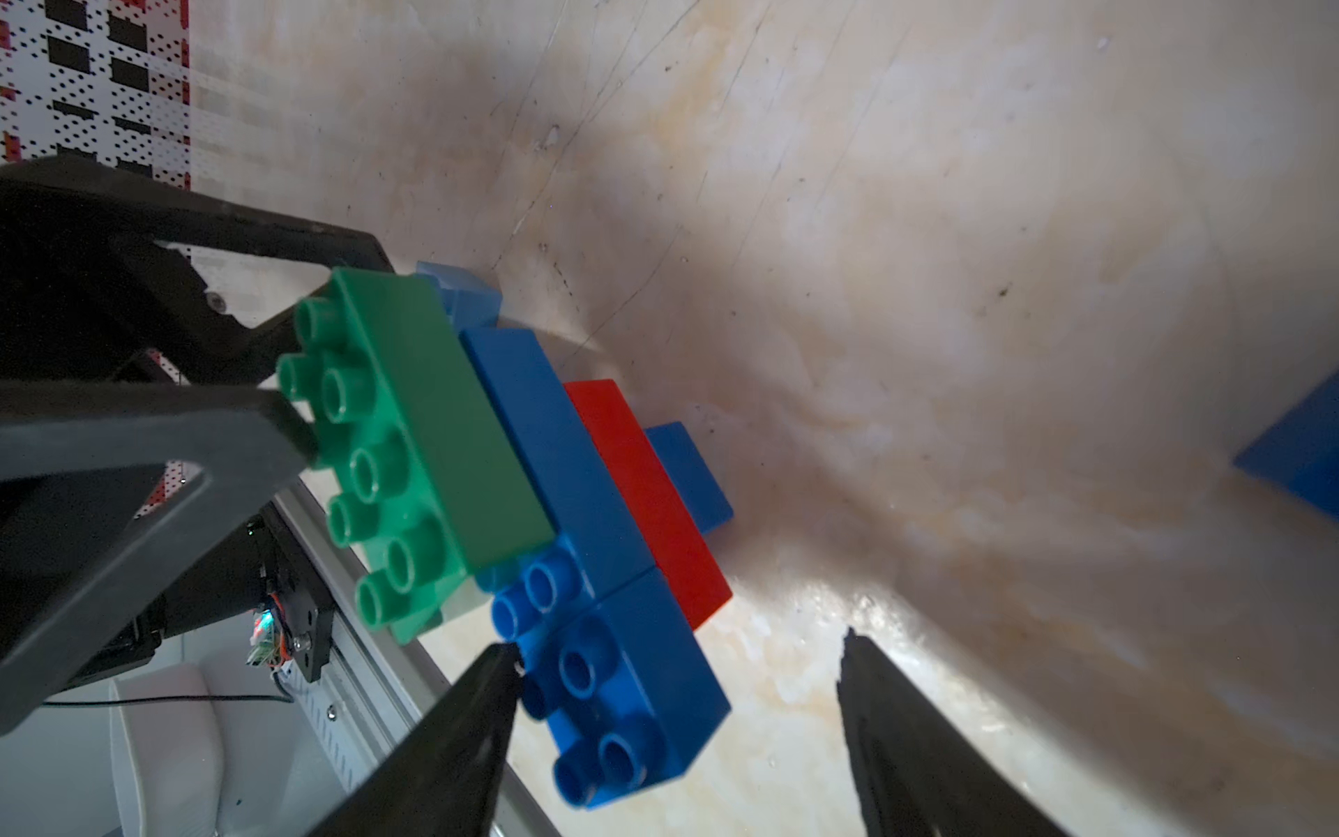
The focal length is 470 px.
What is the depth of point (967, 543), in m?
0.107
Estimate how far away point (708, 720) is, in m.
0.090
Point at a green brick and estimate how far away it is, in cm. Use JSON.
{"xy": [439, 507], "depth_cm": 8.3}
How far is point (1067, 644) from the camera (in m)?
0.098
